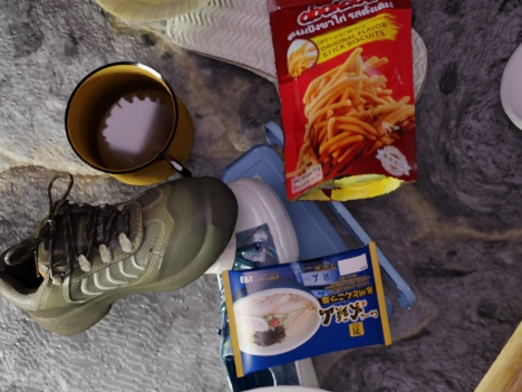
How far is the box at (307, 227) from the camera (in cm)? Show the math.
Edge pixels: (248, 150), (407, 308)
True span ≈ 20.3 cm
Apparent span = √((407 - 248)² + (308 - 150)²) = 224 px
Focal length ≈ 1020 px
Depth = focal length · true span / apparent span = 1020 · 20.3 / 224 = 92.4 cm
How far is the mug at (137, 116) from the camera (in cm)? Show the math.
Edge pixels: (64, 123), (193, 123)
True span ≈ 11.9 cm
Apparent span = 193 - 64 = 129 px
Depth = focal length · true span / apparent span = 1020 · 11.9 / 129 = 94.1 cm
